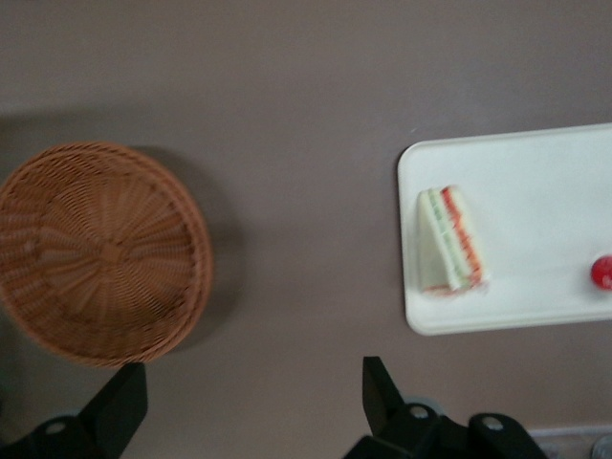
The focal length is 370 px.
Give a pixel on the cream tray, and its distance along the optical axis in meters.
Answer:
[535, 167], 0.497 meters

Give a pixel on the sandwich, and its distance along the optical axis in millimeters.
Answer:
[450,241], 475 millimeters

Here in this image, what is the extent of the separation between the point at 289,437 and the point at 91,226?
422 millimetres

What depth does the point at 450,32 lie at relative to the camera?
1.566 feet

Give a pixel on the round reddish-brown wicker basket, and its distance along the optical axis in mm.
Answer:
(100, 253), 518 mm

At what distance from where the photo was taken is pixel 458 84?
1.592 feet

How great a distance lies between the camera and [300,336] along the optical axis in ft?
1.76

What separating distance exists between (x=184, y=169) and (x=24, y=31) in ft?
0.89

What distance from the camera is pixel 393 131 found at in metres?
0.49

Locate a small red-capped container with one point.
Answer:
(601, 272)

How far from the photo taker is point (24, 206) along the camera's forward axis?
48.2 cm

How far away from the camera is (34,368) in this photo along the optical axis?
1.807ft

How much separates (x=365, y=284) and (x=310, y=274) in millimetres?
79

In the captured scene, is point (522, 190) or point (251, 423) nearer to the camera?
point (522, 190)

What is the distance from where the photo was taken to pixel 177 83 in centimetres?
49.2

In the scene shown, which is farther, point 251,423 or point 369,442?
point 251,423

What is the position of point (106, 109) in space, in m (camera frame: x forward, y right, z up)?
(0.498, -0.273, 0.169)

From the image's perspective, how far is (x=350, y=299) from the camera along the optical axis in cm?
52.8

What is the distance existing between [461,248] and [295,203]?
0.23 m

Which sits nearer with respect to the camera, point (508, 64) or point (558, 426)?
point (508, 64)

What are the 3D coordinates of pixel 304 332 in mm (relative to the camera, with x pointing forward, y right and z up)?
(536, -6, -141)
